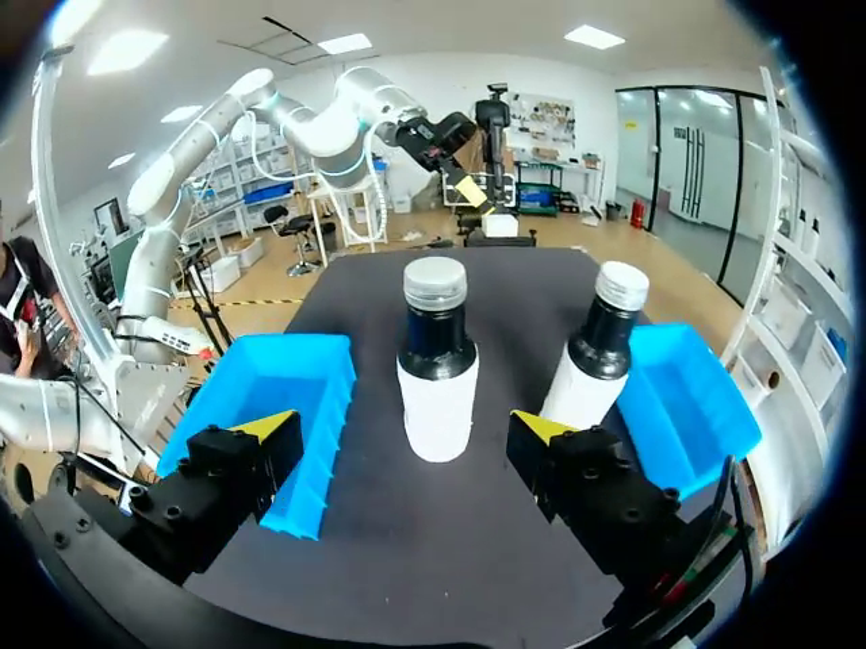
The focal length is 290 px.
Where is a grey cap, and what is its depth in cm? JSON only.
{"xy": [435, 280], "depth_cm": 16.9}
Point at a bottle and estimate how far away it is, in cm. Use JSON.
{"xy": [590, 377], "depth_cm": 18.7}
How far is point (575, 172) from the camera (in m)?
3.744
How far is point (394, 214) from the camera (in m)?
3.868
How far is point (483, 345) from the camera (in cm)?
41.1
